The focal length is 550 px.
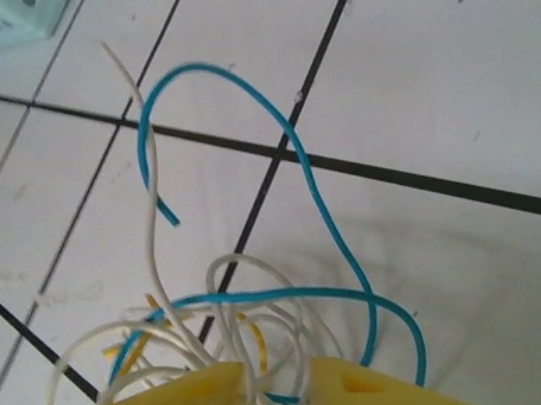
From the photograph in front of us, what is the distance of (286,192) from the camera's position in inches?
6.84

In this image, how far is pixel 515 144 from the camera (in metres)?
0.13

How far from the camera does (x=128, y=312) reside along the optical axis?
0.649 feet

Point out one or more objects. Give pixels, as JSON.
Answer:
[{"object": "cables", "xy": [237, 292]}]

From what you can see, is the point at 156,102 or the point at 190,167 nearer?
the point at 190,167

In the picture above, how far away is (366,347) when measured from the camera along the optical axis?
138mm

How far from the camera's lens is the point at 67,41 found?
0.32m

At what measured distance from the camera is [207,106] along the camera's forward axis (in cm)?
21.4

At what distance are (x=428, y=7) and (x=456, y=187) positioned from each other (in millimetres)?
61

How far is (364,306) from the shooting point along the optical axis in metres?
0.14

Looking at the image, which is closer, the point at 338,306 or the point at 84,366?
the point at 338,306

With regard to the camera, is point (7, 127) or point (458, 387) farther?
point (7, 127)

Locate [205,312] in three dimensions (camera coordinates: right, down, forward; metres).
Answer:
(-0.020, 0.034, 0.171)

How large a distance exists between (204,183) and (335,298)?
0.07 meters

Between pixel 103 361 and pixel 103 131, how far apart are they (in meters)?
0.11

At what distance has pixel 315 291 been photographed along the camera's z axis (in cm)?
13.9

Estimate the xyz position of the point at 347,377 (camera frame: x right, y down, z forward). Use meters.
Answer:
(0.011, 0.026, 0.082)
